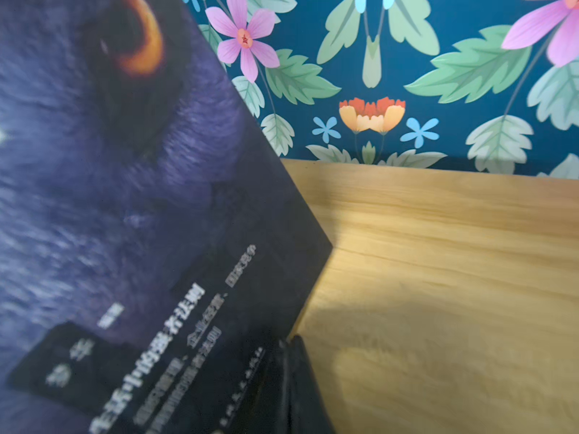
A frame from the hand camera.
What is the depth value of the point at (231, 341), in mm?
83 millimetres
Compare the depth of the point at (176, 252) and the point at (251, 212). Which is farther?
the point at (251, 212)
camera distance: the point at (511, 341) less than the point at (547, 224)?
yes
Compute the depth of the point at (478, 348) in camera coordinates. Use mm.
89 millimetres
At what distance from the camera does the point at (544, 234) appear, in mm?
107 millimetres
